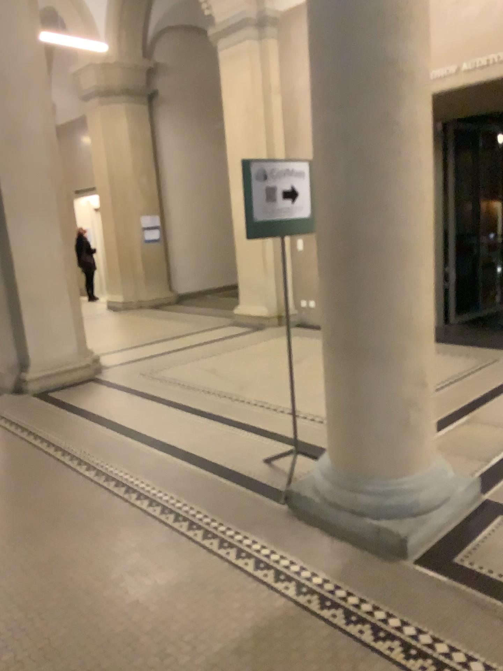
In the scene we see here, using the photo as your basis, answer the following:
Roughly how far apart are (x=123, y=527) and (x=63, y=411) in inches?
85.5

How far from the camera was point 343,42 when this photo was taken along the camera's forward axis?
227cm

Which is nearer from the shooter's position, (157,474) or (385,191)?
(385,191)

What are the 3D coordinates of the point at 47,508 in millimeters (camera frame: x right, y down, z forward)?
(-1142, 1013, 3109)

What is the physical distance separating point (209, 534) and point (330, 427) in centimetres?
79

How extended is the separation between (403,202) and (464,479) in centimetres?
141

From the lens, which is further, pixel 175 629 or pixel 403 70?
pixel 403 70

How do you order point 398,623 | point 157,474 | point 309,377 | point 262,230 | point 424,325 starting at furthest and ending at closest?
point 309,377, point 157,474, point 262,230, point 424,325, point 398,623

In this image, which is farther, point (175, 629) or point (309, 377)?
point (309, 377)

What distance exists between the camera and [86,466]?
3.64 meters

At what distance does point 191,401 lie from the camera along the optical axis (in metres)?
4.78

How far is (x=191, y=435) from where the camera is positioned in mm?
4059

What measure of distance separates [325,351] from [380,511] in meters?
0.77

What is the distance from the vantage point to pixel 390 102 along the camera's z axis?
227 centimetres

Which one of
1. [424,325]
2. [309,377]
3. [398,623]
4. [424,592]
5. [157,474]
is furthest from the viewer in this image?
[309,377]

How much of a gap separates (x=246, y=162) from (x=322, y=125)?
1.84ft

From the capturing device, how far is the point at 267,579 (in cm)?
234

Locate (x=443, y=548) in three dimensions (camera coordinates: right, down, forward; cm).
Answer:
(86, 98, 246)

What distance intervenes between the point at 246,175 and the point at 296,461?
68.3 inches

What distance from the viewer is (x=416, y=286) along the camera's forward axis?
2453mm

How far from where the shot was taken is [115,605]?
7.36 ft

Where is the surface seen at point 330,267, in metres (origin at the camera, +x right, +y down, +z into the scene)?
(0.36, -0.28, 2.52)

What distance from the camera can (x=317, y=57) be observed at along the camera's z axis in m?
2.32
